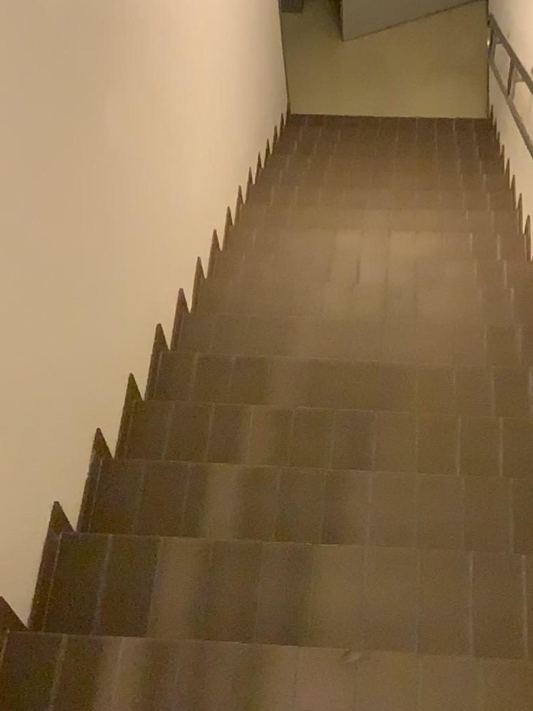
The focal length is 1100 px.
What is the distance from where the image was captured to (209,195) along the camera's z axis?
162 inches

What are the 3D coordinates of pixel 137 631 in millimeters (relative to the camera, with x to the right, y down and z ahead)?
(-245, 524, 2080)

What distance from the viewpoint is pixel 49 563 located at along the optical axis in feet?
7.28

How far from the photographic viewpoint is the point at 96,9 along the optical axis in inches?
99.6

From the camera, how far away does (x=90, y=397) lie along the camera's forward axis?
2579mm

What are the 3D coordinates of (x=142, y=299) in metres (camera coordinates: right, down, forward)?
(-0.34, -0.15, 3.08)

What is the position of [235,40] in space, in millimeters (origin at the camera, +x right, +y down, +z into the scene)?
(-122, -1288, 4584)

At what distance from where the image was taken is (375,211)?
15.4ft

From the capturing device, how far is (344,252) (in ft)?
13.7

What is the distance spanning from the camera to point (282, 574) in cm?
220

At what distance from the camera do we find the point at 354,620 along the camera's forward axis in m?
2.10

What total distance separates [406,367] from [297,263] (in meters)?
0.99

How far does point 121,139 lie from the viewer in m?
2.79

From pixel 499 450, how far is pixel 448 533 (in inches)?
17.0
